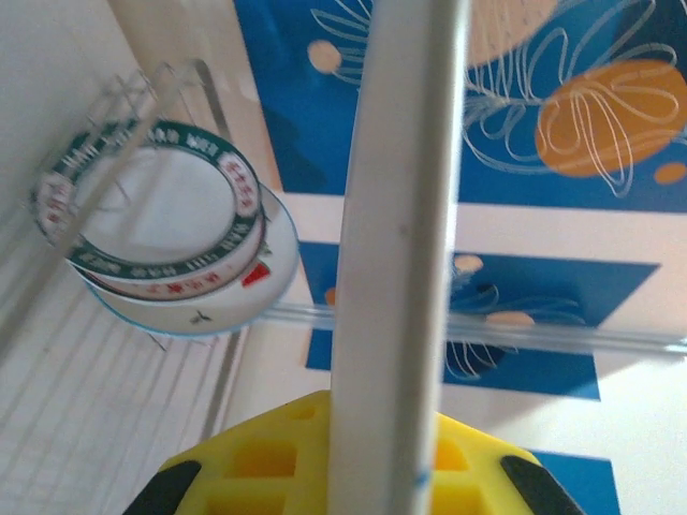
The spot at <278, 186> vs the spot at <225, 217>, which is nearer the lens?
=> the spot at <225, 217>
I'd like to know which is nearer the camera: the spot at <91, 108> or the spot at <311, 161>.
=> the spot at <91, 108>
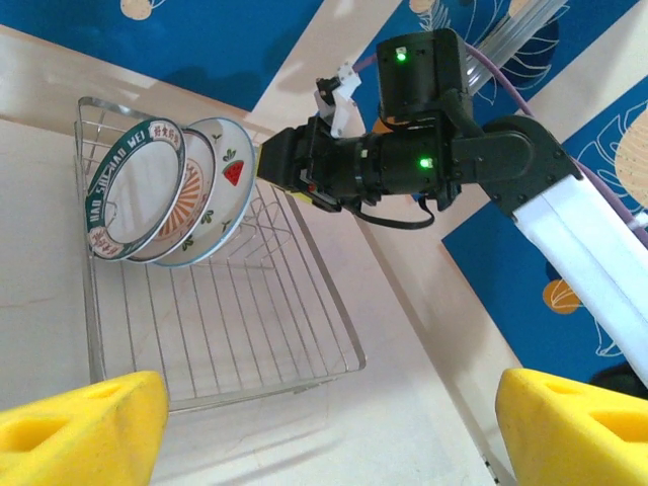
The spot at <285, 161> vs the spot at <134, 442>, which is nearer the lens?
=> the spot at <134, 442>
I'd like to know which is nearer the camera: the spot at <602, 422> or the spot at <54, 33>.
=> the spot at <602, 422>
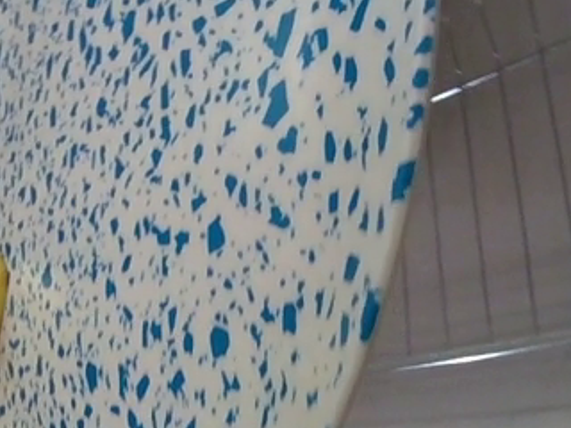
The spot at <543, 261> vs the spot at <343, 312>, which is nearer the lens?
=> the spot at <343, 312>
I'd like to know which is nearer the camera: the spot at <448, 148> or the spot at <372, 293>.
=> the spot at <372, 293>
